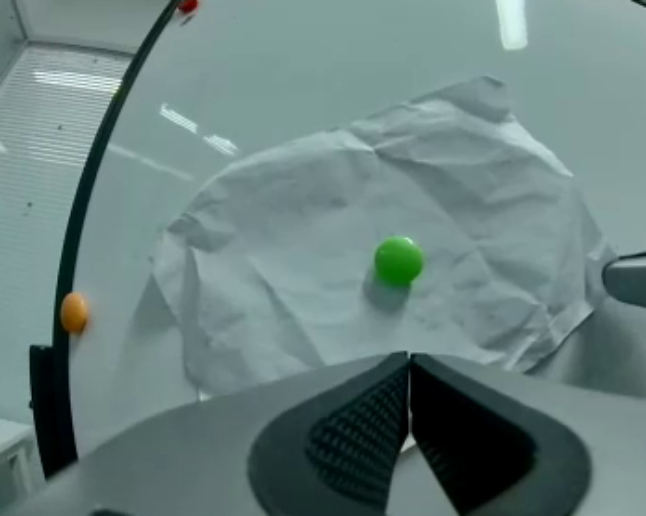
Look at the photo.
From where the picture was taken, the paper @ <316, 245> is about 181 mm away.
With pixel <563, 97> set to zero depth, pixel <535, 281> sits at -23 mm.
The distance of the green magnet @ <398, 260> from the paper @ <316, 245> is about 53 mm.
